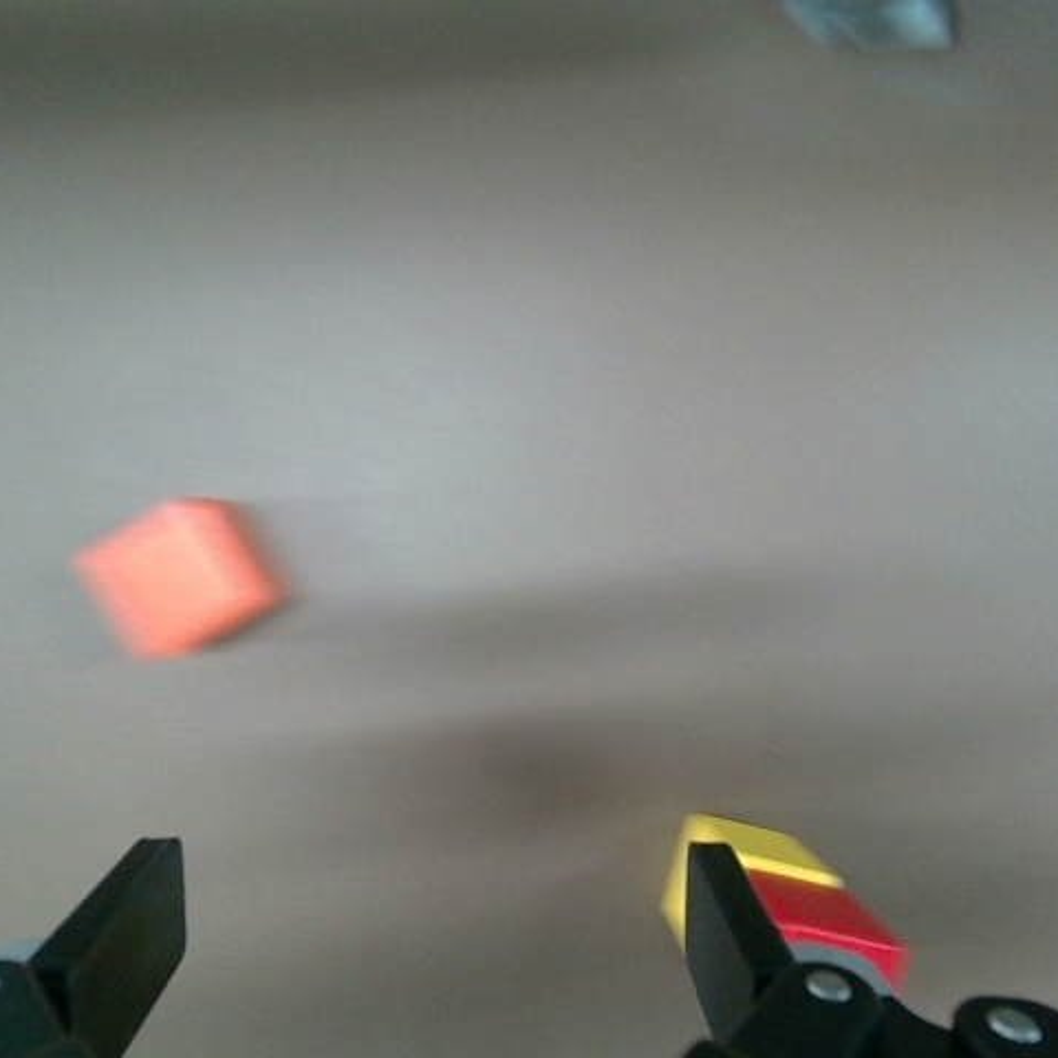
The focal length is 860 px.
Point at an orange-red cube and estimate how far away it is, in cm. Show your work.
Location: (184, 574)
Opposite edges: (146, 514), (215, 639)
Size in pixels = sqrt((215 - 146)^2 + (639 - 514)^2) = 143 px
True size: about 5.6 cm
Depth = focal length * true size / size in pixels = 860 * 5.6 / 143 = 33.7 cm
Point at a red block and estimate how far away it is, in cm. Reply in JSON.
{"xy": [810, 913], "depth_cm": 32.1}
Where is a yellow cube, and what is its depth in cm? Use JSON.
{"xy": [765, 849], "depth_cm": 37.0}
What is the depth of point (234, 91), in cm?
38.0
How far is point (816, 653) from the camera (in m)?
0.404
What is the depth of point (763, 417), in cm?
39.9
